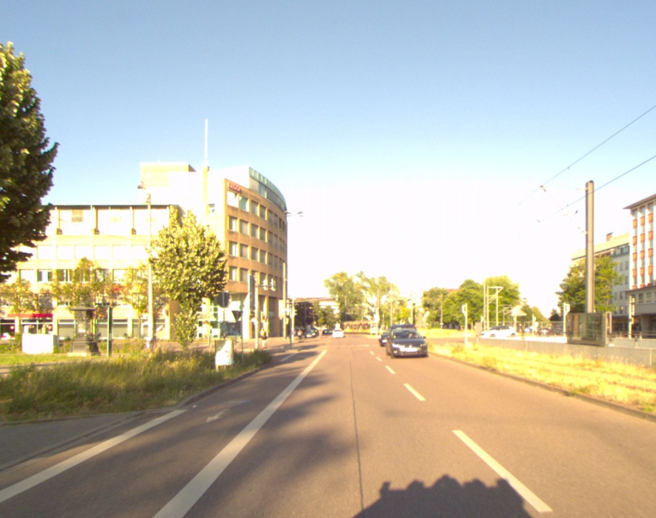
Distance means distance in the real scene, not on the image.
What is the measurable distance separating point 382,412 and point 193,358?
10.3m

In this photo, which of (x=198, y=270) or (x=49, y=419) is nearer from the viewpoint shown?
(x=49, y=419)

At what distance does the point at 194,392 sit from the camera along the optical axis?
11.8m

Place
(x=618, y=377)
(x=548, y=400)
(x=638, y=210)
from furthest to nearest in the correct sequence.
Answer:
(x=638, y=210) > (x=618, y=377) > (x=548, y=400)

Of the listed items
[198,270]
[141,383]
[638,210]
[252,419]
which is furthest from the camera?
[638,210]

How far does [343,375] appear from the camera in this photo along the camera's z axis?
1577 centimetres

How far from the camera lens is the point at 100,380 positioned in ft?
37.3

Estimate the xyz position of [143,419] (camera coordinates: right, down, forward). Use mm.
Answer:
(-3567, 3169, 8869)

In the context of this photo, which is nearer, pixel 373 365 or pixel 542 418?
pixel 542 418

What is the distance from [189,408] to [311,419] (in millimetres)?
3172

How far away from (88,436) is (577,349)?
690 inches

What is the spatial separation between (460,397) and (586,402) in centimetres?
275

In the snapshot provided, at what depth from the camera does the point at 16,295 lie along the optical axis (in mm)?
65143

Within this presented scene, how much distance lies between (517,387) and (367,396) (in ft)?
13.1

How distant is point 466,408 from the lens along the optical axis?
8794 mm

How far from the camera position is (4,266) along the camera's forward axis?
9.75 metres

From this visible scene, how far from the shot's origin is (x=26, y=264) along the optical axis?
1003cm

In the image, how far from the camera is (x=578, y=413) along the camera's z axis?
25.4 ft

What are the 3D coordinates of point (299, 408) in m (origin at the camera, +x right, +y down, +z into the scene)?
(-0.59, 3.25, 9.65)

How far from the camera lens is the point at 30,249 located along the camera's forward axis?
10.0 meters

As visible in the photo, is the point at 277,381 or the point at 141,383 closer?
the point at 141,383

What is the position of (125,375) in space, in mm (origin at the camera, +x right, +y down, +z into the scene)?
(-5313, 3142, 12208)

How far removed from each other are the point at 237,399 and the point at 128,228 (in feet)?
218
